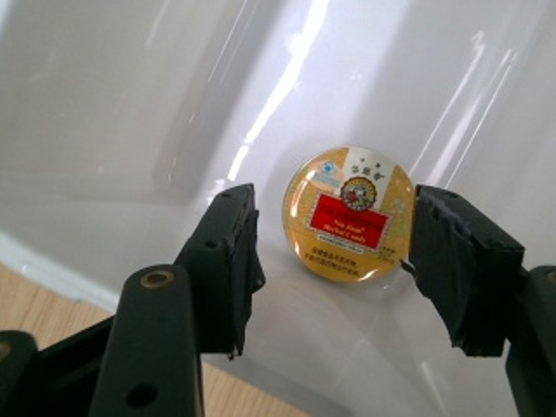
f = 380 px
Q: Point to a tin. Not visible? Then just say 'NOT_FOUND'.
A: (348, 212)
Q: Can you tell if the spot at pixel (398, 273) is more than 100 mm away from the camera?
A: Yep.
